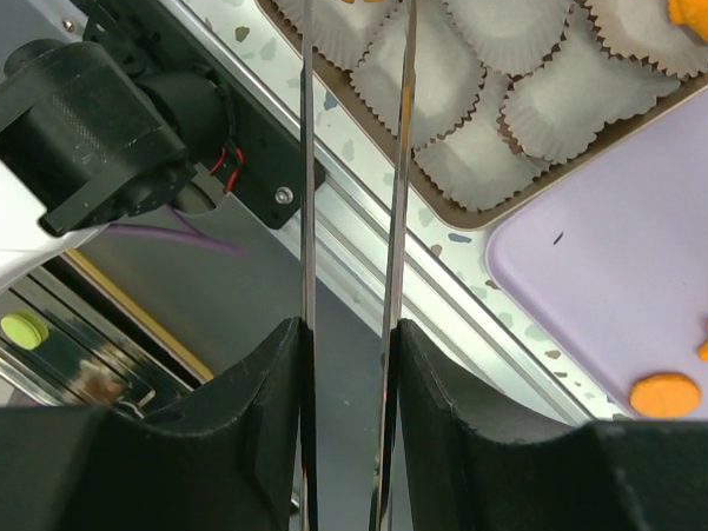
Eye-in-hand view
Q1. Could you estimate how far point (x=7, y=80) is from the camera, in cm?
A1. That's 20.6cm.

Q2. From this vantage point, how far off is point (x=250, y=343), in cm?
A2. Point (x=250, y=343) sits about 45.7cm away.

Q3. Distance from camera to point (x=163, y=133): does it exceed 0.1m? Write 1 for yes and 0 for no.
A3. 1

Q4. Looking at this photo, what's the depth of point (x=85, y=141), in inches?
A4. Somewhere near 8.4in.

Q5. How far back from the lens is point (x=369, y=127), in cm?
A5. Maybe 26.8cm.

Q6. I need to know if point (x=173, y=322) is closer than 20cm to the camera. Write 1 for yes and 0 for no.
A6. 0

